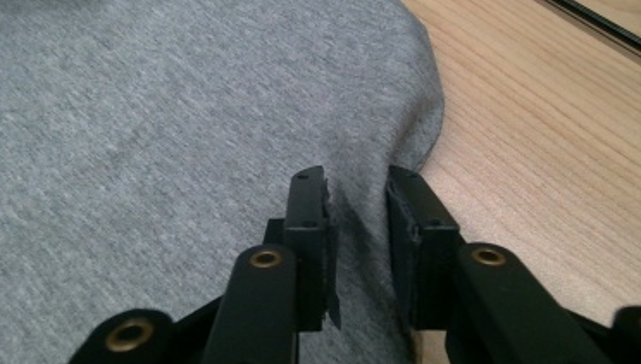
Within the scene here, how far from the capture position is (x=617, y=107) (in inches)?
4.70

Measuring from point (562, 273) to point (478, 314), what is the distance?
63 mm

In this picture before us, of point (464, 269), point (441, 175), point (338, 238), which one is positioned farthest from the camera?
point (441, 175)

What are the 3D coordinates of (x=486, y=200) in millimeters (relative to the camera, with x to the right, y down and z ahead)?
(50, 6, 112)

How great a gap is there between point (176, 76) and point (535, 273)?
0.403 ft

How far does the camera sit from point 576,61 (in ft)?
0.415

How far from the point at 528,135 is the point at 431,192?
5.8cm

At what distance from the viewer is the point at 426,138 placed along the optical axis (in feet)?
0.336

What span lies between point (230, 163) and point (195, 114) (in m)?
0.023

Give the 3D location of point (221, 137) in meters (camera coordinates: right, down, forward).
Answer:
(-0.028, -0.013, 0.106)

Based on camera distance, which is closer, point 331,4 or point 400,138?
point 400,138

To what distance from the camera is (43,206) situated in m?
0.101

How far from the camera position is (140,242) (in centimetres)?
9.5

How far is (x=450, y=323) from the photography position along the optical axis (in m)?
0.072

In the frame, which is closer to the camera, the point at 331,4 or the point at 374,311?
the point at 374,311

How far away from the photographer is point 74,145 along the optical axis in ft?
0.367

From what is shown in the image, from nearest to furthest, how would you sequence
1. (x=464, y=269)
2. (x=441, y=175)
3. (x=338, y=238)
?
(x=464, y=269)
(x=338, y=238)
(x=441, y=175)

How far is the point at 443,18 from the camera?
0.449ft

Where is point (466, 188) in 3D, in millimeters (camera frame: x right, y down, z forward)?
(44, 2, 114)

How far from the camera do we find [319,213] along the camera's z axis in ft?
0.236

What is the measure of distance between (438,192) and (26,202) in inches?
4.61

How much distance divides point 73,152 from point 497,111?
13.3cm
